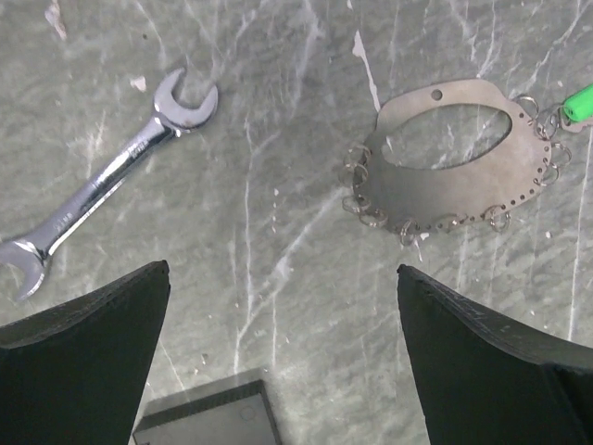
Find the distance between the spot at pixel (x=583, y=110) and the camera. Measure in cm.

33.9 centimetres.

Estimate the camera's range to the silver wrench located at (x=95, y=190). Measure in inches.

12.1 inches.

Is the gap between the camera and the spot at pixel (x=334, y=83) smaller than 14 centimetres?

No.

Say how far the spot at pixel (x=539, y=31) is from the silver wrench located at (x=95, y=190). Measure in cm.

39.1 centimetres.

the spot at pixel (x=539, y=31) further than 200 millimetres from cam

Yes.

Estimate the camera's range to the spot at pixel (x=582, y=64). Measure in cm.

34.4 centimetres.

